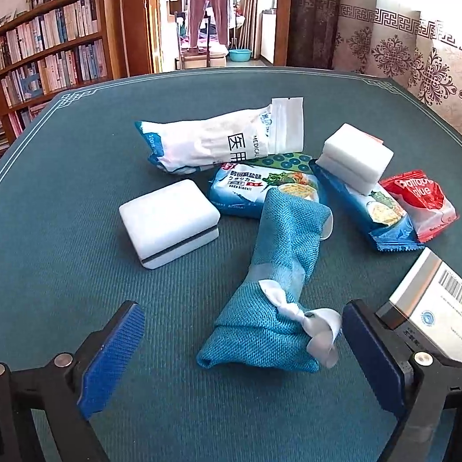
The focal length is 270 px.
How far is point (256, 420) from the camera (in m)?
0.113
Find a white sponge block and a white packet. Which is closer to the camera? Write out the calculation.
White sponge block: at (171, 221), depth ≈ 16.6 cm
White packet: at (183, 147), depth ≈ 20.0 cm
Comparison: 16.6 < 20.0
Closer: white sponge block
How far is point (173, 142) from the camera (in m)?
0.198
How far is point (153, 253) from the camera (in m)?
0.160
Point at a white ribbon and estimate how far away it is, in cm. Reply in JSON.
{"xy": [320, 324], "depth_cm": 10.5}
